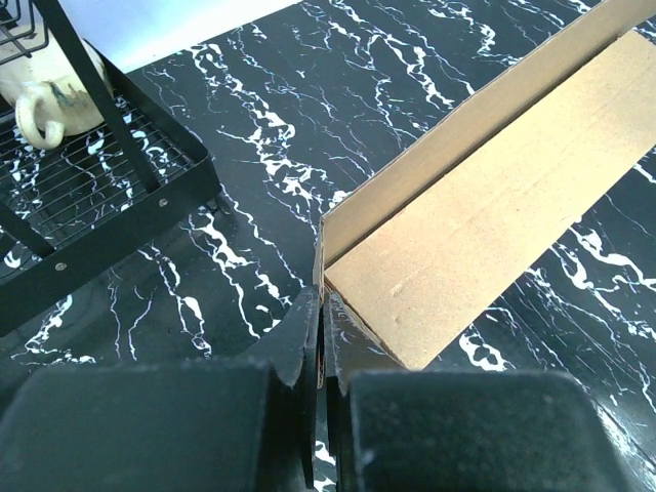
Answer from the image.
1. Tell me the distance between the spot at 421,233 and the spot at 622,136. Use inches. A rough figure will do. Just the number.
5
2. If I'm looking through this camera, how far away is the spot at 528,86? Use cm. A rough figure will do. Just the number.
20
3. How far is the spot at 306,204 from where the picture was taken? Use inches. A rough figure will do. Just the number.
16
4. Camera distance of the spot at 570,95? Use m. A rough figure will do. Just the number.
0.22
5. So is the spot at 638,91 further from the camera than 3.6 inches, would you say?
yes
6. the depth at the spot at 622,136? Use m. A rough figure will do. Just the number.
0.21
